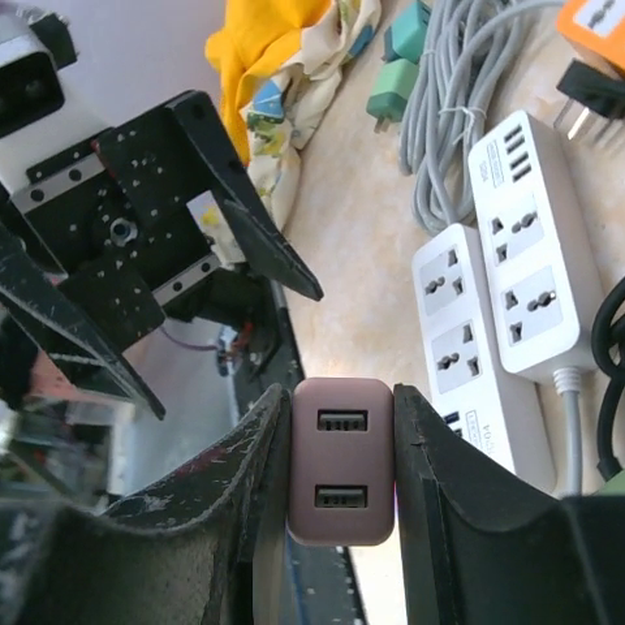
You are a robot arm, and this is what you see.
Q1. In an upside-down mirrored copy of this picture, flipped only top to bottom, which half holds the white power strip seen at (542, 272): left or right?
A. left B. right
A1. B. right

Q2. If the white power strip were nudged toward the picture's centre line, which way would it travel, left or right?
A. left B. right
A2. A. left

